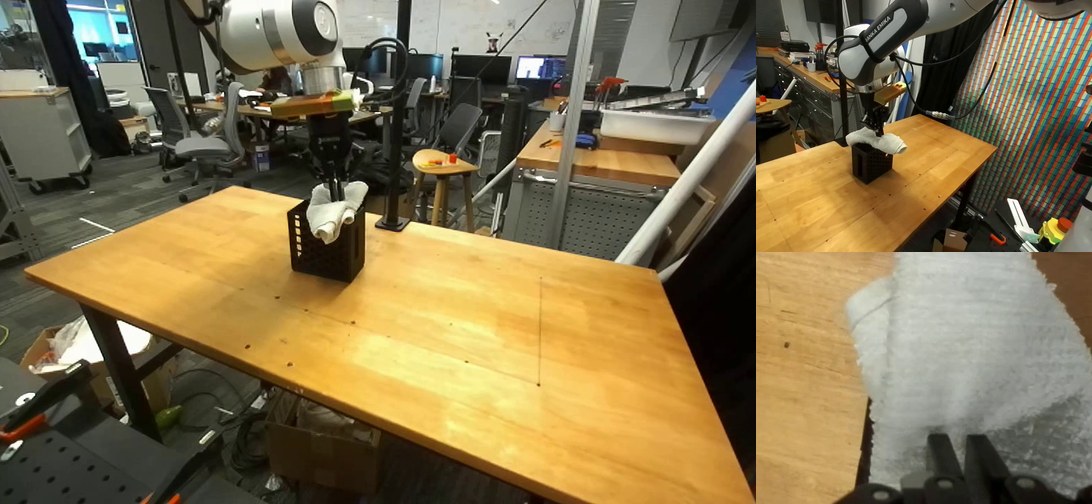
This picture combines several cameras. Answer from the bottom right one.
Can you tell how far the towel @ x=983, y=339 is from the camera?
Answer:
171 millimetres.
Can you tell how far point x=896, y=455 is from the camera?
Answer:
171 millimetres.
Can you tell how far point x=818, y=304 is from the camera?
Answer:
326 millimetres.
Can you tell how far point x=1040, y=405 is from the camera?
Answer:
173 millimetres.
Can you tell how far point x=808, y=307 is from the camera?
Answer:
327 millimetres.
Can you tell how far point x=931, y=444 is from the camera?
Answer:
159 millimetres.
